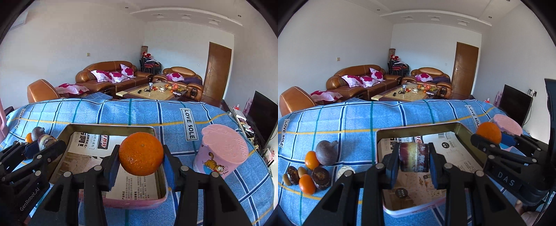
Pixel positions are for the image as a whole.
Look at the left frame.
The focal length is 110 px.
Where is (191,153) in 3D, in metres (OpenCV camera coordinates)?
(0.118, 0.078, 0.217)

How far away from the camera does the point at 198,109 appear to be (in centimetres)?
28.9

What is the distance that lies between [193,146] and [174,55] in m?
4.049

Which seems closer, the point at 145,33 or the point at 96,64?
the point at 96,64

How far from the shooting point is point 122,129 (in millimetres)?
226

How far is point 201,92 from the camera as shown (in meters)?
2.532

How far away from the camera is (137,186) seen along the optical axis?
0.150 metres

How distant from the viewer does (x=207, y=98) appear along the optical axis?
3181 mm

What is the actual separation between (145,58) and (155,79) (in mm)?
1047

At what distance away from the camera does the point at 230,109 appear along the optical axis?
2351 mm

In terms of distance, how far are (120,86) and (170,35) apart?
3.019m

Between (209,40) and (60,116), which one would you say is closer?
(60,116)

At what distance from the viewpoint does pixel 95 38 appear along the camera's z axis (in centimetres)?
195.1

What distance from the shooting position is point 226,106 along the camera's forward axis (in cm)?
265.7

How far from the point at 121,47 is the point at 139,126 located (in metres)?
3.519

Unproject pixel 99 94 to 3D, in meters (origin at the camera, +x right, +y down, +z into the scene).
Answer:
(-0.573, -0.354, 1.383)

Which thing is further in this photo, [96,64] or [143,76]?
[143,76]
